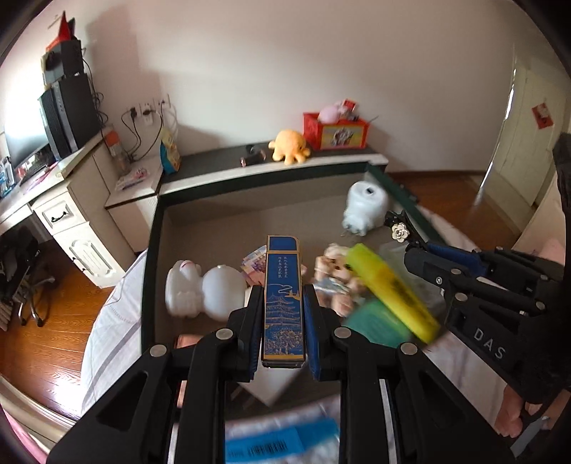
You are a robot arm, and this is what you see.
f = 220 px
Query: Give a pixel on the yellow tube, and its distance along the optical axis in centimetres.
Result: (x=393, y=289), 15 cm
Query: Which of the two, the spot at pixel (x=115, y=149) or the open storage box at (x=150, y=250), is further from the camera? Tell me briefly.
Result: It would be the spot at pixel (x=115, y=149).
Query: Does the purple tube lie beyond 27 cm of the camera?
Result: This photo doesn't show any purple tube.
